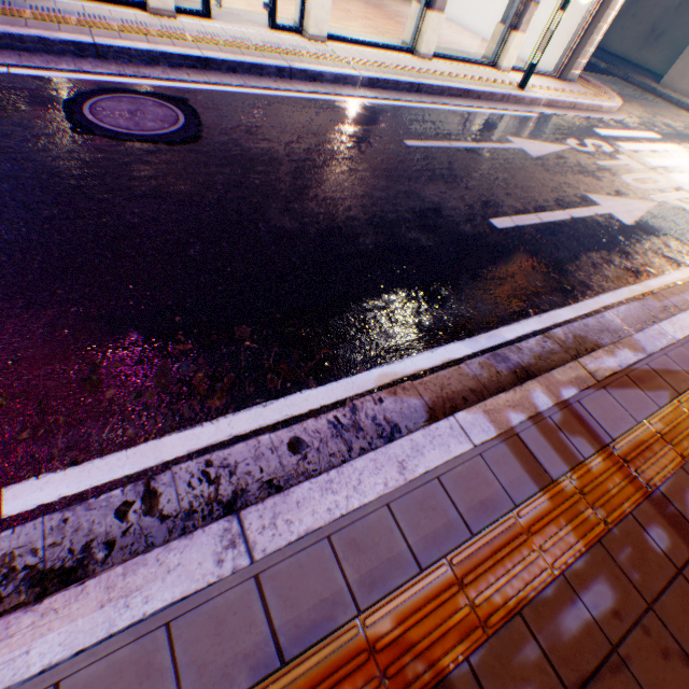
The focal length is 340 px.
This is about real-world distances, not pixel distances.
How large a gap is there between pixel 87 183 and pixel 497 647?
4395 mm

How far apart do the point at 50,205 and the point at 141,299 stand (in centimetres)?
133

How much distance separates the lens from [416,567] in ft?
5.36

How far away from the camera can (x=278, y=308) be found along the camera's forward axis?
2.71 m

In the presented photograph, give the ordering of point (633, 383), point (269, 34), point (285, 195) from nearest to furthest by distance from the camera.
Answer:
point (633, 383) → point (285, 195) → point (269, 34)

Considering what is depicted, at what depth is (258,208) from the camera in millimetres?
3473

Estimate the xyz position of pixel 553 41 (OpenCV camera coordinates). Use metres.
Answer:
(6.48, -9.37, 10.66)

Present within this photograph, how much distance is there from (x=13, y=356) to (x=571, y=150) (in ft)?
31.0

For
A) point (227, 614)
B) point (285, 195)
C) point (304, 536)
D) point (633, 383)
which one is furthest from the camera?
point (285, 195)

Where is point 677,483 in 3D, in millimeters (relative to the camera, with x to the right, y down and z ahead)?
(2206, 923, 2281)

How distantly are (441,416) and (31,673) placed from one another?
2.24 metres

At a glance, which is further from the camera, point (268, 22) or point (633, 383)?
point (268, 22)

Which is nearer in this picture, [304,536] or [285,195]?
[304,536]

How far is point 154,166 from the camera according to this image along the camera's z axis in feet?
11.5

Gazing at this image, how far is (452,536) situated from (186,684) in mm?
1257

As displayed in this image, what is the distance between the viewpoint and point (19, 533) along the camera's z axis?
1.54 m

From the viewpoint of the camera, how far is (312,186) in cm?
396

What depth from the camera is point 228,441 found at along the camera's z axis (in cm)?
200

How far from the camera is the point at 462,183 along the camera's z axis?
16.3 ft

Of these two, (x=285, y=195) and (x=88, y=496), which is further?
(x=285, y=195)

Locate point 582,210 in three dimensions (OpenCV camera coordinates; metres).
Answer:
(3.71, -2.08, 5.36)

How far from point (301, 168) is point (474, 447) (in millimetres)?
3684

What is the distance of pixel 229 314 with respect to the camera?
2568 mm
